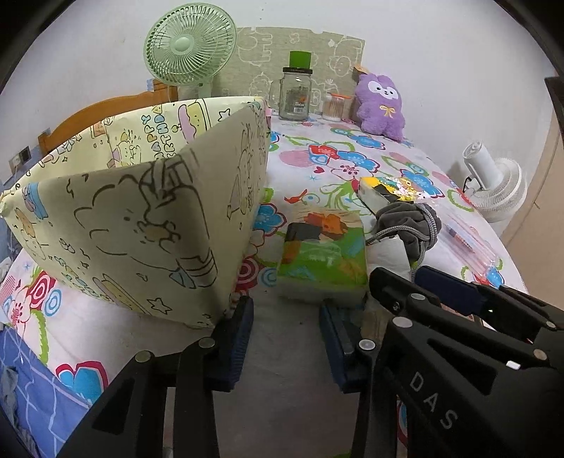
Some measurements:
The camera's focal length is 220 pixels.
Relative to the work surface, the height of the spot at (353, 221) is 0.9 inches.
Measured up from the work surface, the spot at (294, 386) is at 0.0 inches.
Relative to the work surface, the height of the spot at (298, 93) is 2.9 inches.
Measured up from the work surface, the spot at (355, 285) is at 1.0 inches.
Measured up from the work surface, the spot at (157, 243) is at 2.9 inches.
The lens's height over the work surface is 4.7 inches.
